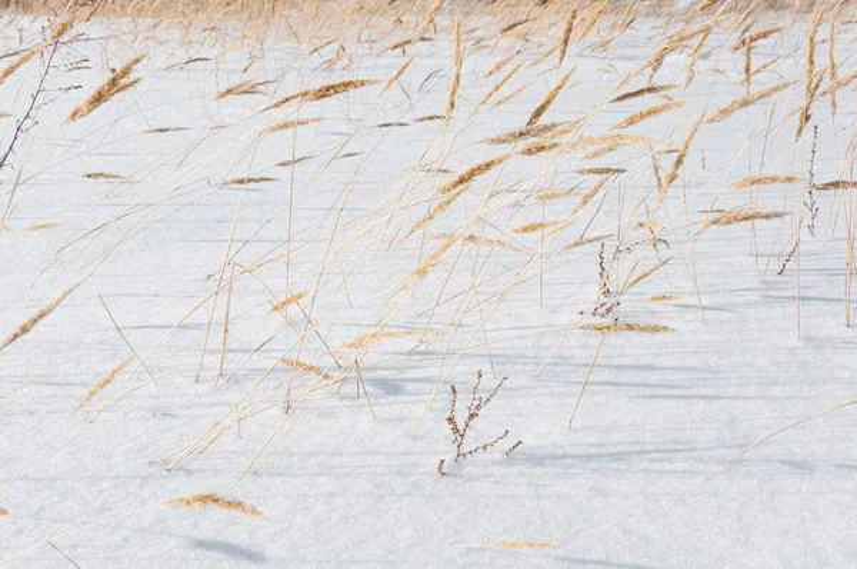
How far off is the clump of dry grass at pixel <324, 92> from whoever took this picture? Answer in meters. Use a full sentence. The clump of dry grass at pixel <324, 92> is at a depth of 1.97 m.
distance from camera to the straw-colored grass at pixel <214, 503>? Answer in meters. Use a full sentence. The camera is separated from the straw-colored grass at pixel <214, 503> by 1.52 m.
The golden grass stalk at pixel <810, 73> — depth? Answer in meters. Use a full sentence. The depth at the golden grass stalk at pixel <810, 73> is 2.25 m.
